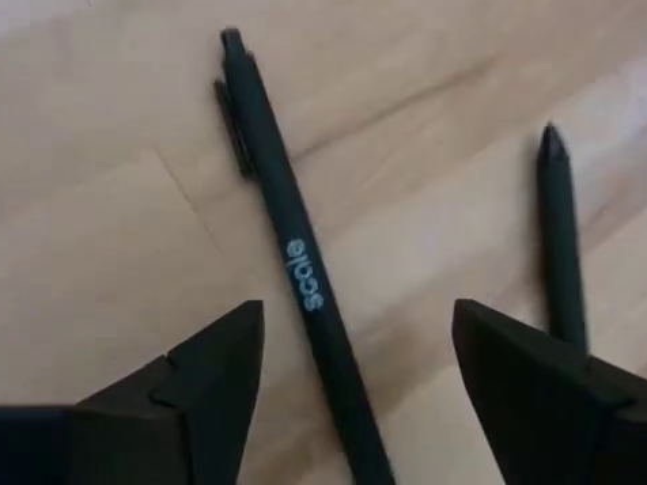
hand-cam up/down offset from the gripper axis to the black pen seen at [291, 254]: 0.01 m up
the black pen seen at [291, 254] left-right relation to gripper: Left
